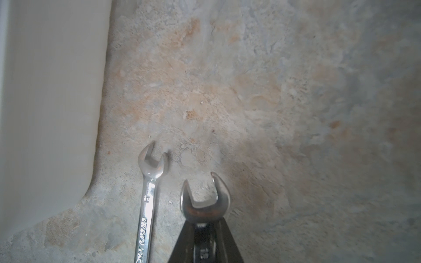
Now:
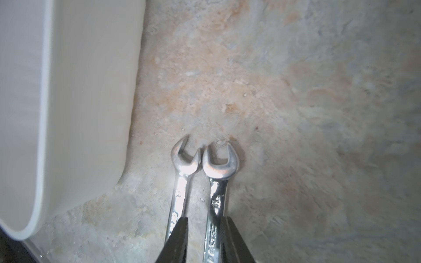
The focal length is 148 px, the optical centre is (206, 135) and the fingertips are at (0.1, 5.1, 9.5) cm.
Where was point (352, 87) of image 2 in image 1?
[282, 94]
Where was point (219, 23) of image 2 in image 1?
[176, 41]
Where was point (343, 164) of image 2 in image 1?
[282, 155]
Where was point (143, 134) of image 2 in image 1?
[110, 144]
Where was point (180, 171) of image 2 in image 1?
[147, 176]
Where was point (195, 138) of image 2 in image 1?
[161, 144]
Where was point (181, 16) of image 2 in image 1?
[143, 34]
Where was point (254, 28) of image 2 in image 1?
[205, 46]
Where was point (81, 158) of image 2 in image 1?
[42, 169]
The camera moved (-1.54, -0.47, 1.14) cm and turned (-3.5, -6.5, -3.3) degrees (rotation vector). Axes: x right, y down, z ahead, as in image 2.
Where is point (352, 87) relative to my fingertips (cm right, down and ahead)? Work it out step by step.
In image 1: (282, 94)
Lens distortion: small
With the camera's turn undone = (282, 94) rotated by (3.5, 6.5, 3.3) degrees = (309, 86)
Shift in x = 309 − 352 = -43 px
Pixels from centre = 309 − 206 = 103 px
Depth = (focal length × move right − pixels from centre × move ahead) / shift = (148 × (-1.54) − 103 × 1.14) / (-43) = (-227.92 − 117.42) / (-43) = -345.34 / (-43) = 8.0 cm
Right of the camera ≈ 8.0 cm
Down from the camera ≈ -2.4 cm
Offset = (right, down, depth) − fingertips = (8.0, -2.4, 8.0) − (0.1, 5.1, 9.5) = (7.9, -7.5, -1.5) cm
Between the fingers? no
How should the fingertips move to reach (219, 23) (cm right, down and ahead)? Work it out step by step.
In image 1: (176, 41)
Lens distortion: small
With the camera's turn undone = (176, 41) rotated by (3.5, 6.5, 3.3) degrees = (198, 28)
Shift in x = 198 − 219 = -21 px
Pixels from centre = 198 − 206 = -8 px
Depth = (focal length × move right − pixels from centre × move ahead) / shift = (148 × (-1.54) − (-8) × 1.14) / (-21) = (-227.92 − (-9.12)) / (-21) = -218.8 / (-21) = 10.4 cm
Right of the camera ≈ 0.9 cm
Down from the camera ≈ -7.4 cm
Offset = (right, down, depth) − fingertips = (0.9, -7.4, 10.4) − (0.1, 5.1, 9.5) = (0.8, -12.5, 0.9) cm
Between the fingers? no
